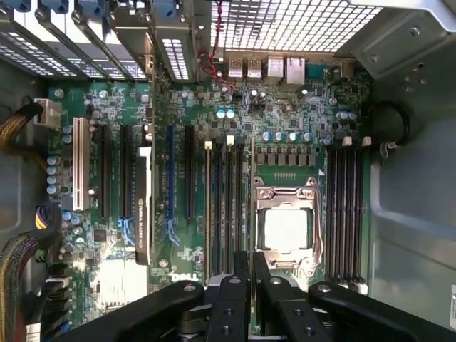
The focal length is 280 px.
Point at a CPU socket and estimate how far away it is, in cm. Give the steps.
Position in the image: (288, 215)
Edges: (287, 187), (289, 268)
Size in the image = √((289 - 287)² + (268 - 187)²) = 81 px
Actual size ≈ 8.2 cm
Distance = focal length × actual size / size in the image = 280 × 8.2 / 81 = 28.3 cm
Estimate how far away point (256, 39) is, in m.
0.221
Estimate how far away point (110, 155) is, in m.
0.271
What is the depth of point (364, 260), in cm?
29.2
